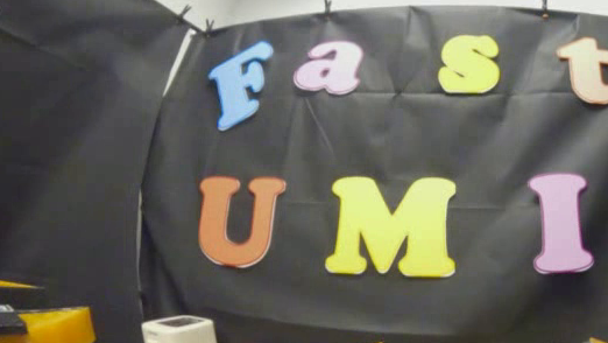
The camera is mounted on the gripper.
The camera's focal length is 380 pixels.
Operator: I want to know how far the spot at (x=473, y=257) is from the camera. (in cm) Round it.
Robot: Roughly 88 centimeters
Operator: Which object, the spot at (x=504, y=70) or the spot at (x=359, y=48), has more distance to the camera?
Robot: The spot at (x=359, y=48)
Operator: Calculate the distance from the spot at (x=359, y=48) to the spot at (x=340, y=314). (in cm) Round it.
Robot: Roughly 97 centimeters
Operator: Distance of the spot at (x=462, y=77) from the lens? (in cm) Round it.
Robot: Roughly 108 centimeters
